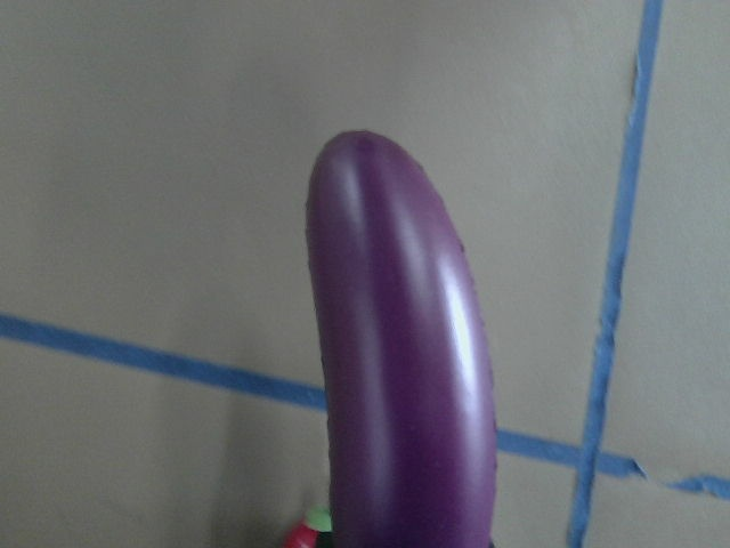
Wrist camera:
Query: Give me the depth of the spot at pixel (603, 169). [cm]
Result: 28.2
Query: What's the camera depth reading for the spot at pixel (135, 526)? [cm]
Result: 25.2
Query: How far into the scene is the spot at pixel (156, 295), counting from the camera? [cm]
Result: 26.1
Query: What's the distance from my viewpoint to the spot at pixel (84, 171)? [cm]
Result: 26.5
